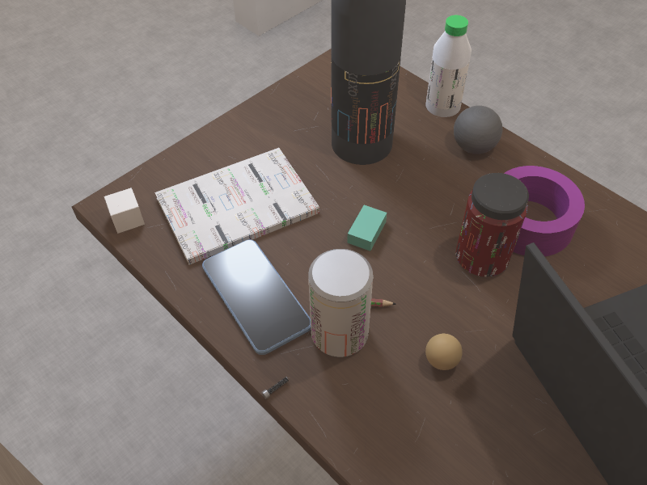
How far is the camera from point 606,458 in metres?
0.643

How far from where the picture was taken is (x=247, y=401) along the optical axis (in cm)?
149.4

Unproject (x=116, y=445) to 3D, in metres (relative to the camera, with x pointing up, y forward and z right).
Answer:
(-0.432, 1.435, -0.439)

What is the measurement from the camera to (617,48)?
2.260 meters

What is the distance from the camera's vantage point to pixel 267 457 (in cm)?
141.5

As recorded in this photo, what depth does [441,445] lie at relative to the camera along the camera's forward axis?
0.698 meters

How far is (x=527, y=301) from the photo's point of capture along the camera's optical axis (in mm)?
673

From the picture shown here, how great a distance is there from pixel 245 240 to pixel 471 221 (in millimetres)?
286

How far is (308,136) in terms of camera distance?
985mm

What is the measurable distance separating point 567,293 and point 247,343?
1.184 feet

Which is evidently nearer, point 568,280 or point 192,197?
point 568,280

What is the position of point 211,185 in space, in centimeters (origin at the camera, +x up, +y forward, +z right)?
(7.7, 91.0, -15.1)

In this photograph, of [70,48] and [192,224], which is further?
[70,48]

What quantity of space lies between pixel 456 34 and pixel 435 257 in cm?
30.7

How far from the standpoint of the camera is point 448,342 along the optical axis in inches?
28.63

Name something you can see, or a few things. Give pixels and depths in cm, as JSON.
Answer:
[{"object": "phone", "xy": [256, 297], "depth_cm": 80.3}]

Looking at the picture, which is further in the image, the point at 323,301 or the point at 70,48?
the point at 70,48

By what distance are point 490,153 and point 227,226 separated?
387 millimetres
